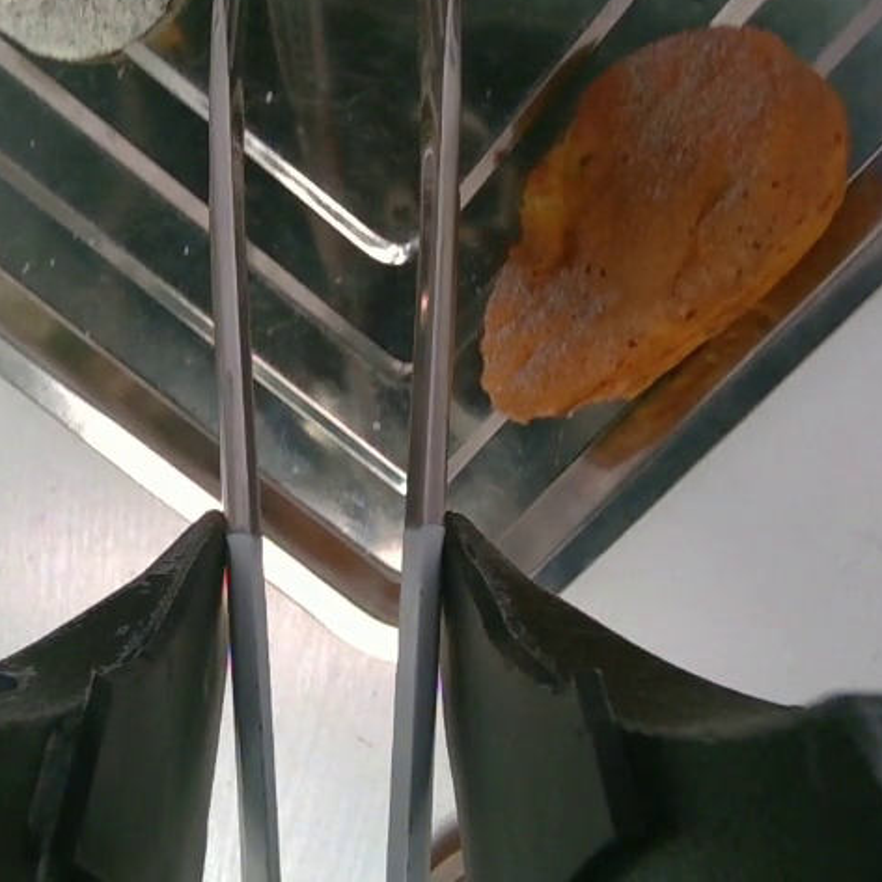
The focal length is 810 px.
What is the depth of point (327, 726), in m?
0.246
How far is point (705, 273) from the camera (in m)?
0.173
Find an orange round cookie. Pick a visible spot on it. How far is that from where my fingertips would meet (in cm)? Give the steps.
Where the fingertips would meet: pixel (337, 526), depth ≈ 14.9 cm
Orange round cookie: pixel (683, 196), depth ≈ 16.7 cm
Forward = object depth − fingertip depth = 16.7 − 14.9 = 1.8 cm
Right of the fingertips ≈ 7.2 cm
Down from the fingertips ≈ -6.7 cm
Total distance = √(forward² + right² + down²) = √(1.8² + 7.2² + (-6.7)²) = 10.0 cm
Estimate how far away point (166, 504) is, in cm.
23.0
